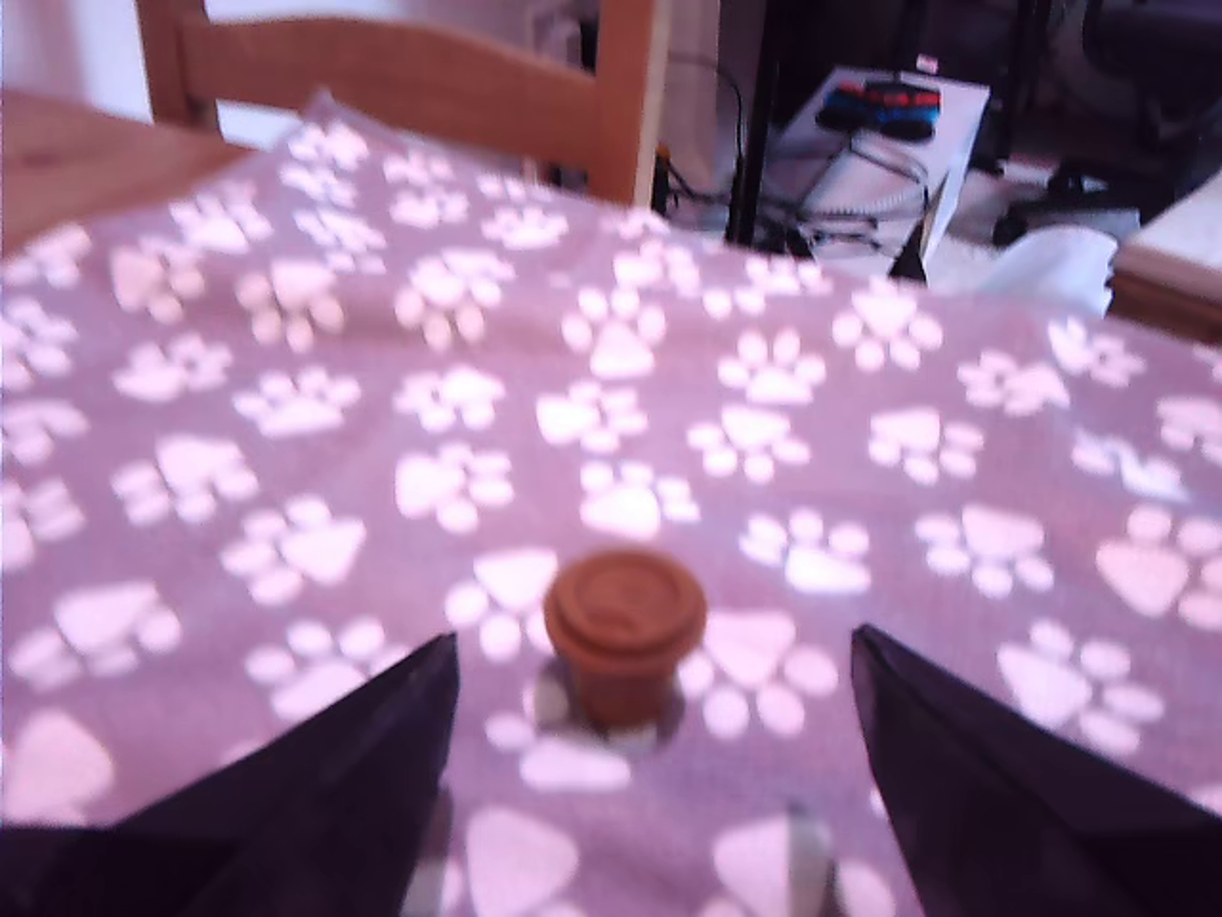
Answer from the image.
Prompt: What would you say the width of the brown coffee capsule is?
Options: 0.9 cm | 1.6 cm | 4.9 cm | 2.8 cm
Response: 2.8 cm

